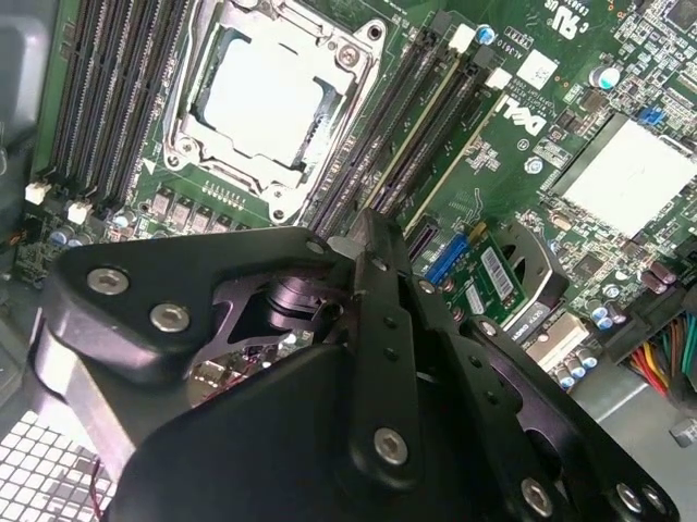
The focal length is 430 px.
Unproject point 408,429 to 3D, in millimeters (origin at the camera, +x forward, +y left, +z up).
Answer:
(69, -10, -28)

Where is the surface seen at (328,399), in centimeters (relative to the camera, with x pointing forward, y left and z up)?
(7.6, 0.3, -2.5)

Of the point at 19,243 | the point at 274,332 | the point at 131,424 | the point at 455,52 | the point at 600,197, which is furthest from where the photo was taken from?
the point at 19,243

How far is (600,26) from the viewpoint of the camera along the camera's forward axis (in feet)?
0.562

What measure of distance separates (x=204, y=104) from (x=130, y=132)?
0.129 ft

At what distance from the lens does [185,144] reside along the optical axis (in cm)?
19.7

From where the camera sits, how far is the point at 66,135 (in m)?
0.198

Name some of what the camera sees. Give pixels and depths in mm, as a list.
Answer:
- white end latches (462, 35): 159 mm

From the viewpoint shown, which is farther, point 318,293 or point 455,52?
point 455,52

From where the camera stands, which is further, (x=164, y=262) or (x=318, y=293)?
(x=318, y=293)

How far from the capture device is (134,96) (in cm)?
19.2

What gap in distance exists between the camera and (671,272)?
0.215 meters

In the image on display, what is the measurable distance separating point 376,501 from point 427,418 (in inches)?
1.04

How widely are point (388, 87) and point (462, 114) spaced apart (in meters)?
0.034

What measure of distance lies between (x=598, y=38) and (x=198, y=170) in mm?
184

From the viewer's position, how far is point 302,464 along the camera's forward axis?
0.204 feet

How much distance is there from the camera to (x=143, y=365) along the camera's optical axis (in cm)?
6.7

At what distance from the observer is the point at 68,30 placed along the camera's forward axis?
0.179m
